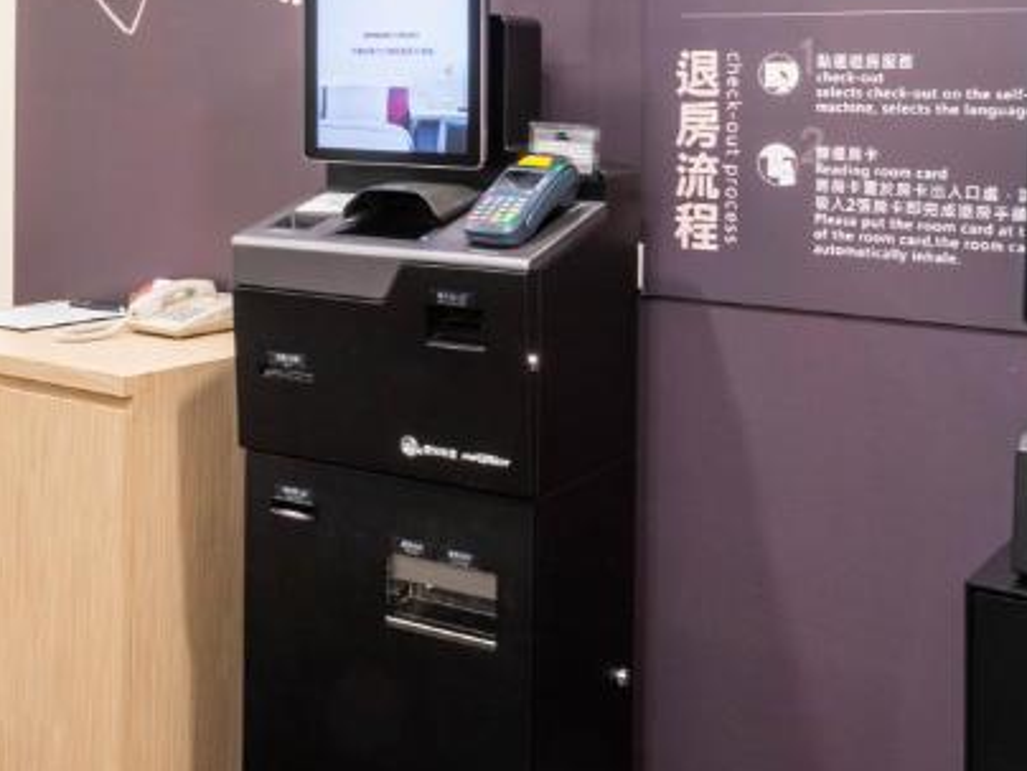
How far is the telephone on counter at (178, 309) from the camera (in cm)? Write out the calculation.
Edge pixels: (125, 310), (232, 310)
Physical size ≈ 21.4 cm
Size in pixels = 232 - 125 = 107 px
Focal length ≈ 1500 px
Distance from the camera = focal length × physical size / size in pixels = 1500 × 21.4 / 107 = 300.0 cm
